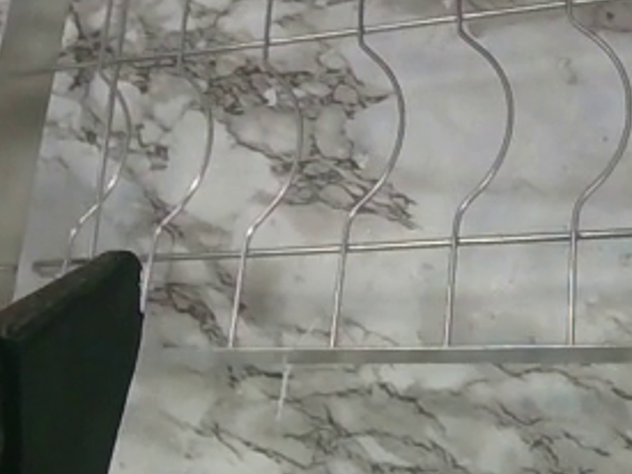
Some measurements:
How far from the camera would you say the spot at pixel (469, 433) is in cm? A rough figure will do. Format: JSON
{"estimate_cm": 32}
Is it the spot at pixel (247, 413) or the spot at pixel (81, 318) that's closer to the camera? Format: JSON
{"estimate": "spot at pixel (81, 318)"}
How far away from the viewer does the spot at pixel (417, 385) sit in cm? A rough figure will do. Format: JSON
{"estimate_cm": 33}
